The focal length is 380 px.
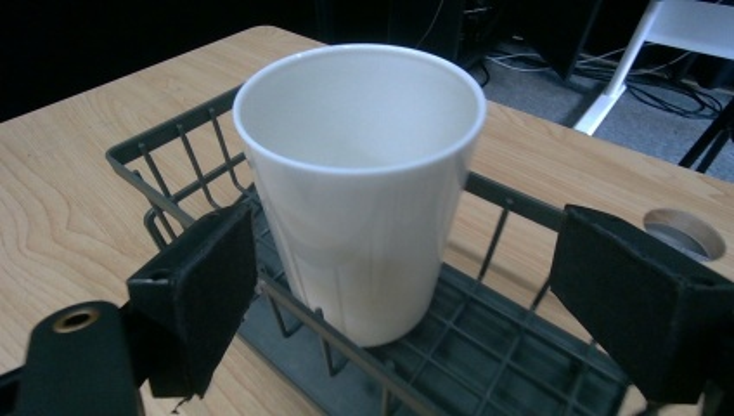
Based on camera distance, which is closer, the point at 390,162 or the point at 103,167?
the point at 390,162

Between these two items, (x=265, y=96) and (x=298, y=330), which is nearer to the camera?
(x=265, y=96)

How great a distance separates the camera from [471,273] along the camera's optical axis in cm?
24.6

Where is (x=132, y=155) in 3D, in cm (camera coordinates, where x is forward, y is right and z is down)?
(17.6, -11.0, -2.5)

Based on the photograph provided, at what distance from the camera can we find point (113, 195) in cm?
29.8

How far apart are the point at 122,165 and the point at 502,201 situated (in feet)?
0.536

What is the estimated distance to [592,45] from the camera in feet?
5.890

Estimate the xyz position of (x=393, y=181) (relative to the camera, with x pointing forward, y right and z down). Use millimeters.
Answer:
(89, 6, -6)

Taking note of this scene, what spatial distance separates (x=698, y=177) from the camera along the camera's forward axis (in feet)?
1.022

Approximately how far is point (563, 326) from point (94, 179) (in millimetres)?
367

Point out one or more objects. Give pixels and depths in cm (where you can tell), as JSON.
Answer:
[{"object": "white cup", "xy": [364, 174], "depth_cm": 8.6}, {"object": "dark wire basket", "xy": [173, 148]}]

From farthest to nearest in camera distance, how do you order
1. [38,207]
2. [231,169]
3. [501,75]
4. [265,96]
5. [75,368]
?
[501,75]
[38,207]
[231,169]
[265,96]
[75,368]

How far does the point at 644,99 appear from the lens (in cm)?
158.2

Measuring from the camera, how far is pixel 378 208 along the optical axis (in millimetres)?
97

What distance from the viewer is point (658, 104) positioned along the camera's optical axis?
1.554m

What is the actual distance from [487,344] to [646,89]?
195.8 centimetres

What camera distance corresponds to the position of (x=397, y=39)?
1.514 m

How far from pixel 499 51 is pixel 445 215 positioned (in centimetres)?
207.6
